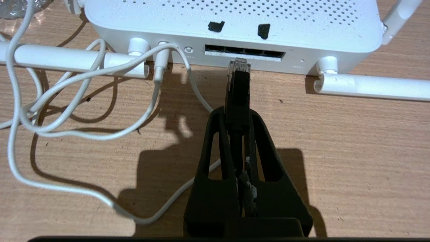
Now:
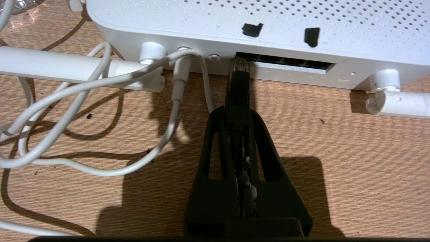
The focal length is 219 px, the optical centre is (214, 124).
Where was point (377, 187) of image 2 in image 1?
[324, 153]
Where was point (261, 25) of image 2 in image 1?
[223, 22]
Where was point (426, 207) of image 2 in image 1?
[362, 168]
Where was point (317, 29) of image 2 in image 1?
[268, 24]
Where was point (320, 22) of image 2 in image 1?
[271, 19]
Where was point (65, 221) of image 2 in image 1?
[71, 181]
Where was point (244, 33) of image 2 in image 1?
[209, 29]
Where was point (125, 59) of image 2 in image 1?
[116, 51]
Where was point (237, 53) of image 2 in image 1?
[206, 45]
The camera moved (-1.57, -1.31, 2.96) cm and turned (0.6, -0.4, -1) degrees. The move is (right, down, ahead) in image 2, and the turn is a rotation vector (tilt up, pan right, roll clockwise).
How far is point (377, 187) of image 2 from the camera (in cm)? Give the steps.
Same point in image 1: (324, 153)
Lens distortion: small
Without the rotation = (324, 153) rotated by (-0.6, 0.4, 1) degrees = (326, 157)
Parallax in x = 326 - 377 = -51 px
Pixels from centre = 326 - 214 = 112 px
Depth = (focal length * move right - pixels from centre * move ahead) / parallax = (219 * (-1.57) - 112 * 2.96) / (-51) = (-343.83 - 331.52) / (-51) = -675.35 / (-51) = 13.2 cm
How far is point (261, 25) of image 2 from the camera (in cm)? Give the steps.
Same point in image 1: (223, 22)
Lens distortion: small
Without the rotation = (223, 22) rotated by (-0.6, 0.4, 1) degrees = (226, 25)
Parallax in x = 226 - 261 = -35 px
Pixels from centre = 226 - 214 = 12 px
Depth = (focal length * move right - pixels from centre * move ahead) / parallax = (219 * (-1.57) - 12 * 2.96) / (-35) = (-343.83 - 35.52) / (-35) = -379.35 / (-35) = 10.8 cm
